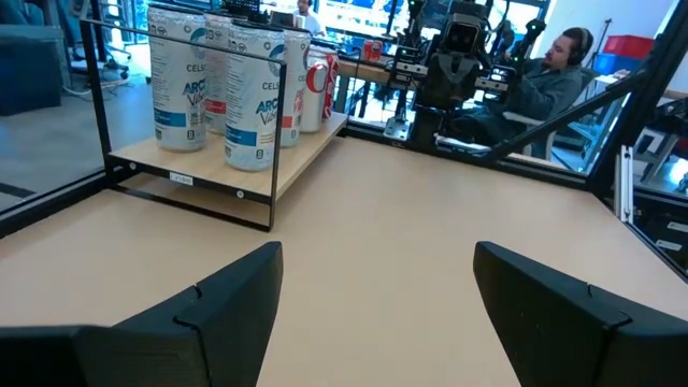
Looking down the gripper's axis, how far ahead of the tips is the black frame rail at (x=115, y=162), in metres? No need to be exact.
0.32 m

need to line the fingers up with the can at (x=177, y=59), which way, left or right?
left

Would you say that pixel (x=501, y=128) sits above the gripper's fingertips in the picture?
yes

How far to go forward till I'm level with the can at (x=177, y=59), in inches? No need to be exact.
13 in

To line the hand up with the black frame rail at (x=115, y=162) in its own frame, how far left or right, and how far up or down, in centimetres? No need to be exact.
left 30 cm, down 5 cm

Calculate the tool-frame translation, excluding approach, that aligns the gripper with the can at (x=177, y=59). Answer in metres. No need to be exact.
left 0.20 m, up 0.07 m

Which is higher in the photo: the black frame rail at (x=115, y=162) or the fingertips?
the black frame rail at (x=115, y=162)

